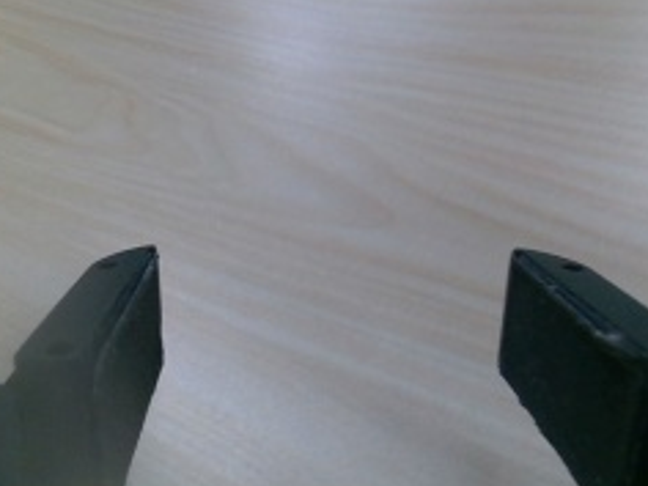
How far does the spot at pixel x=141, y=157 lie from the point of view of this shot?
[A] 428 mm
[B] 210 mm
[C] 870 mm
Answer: [B]
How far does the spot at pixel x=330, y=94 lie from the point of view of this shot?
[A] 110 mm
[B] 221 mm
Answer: [B]
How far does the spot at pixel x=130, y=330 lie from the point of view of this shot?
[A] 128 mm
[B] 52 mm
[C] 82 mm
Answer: [C]
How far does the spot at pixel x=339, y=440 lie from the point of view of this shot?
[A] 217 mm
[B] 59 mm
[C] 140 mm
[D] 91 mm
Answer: [C]
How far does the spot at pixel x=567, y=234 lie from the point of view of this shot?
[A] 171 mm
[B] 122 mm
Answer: [A]
